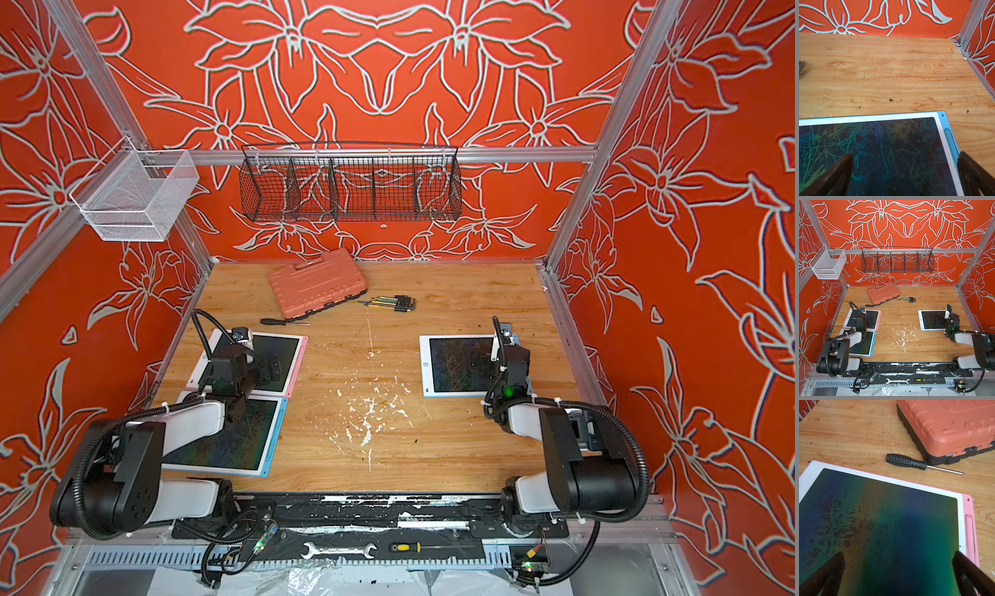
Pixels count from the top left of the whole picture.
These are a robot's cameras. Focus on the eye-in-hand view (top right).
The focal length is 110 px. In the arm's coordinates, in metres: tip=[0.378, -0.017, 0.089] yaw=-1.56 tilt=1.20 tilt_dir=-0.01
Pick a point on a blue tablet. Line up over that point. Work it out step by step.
Blue tablet: at (857, 140)
Where the gripper would land: (903, 173)
Offset right in the picture ≈ -0.071 m
Offset up in the picture ≈ 0.038 m
Picture right, in the arm's axes = (cos(yaw), sin(yaw)) = (cos(-1.56), sin(-1.56)) = (0.011, -1.000)
Picture up, in the arm's axes = (-sin(yaw), cos(yaw)) = (1.000, 0.011)
Move = offset right · picture right + offset up · picture up = -0.071 · (0.011, -1.000) + 0.038 · (1.000, 0.011) = (0.037, 0.071) m
Target = tip + move = (0.378, -0.017) + (0.037, 0.071) = (0.415, 0.054) m
Length of the move = √(0.037² + 0.071²) = 0.080 m
Lined up already (within 0.02 m)? 0.080 ≥ 0.02, so no
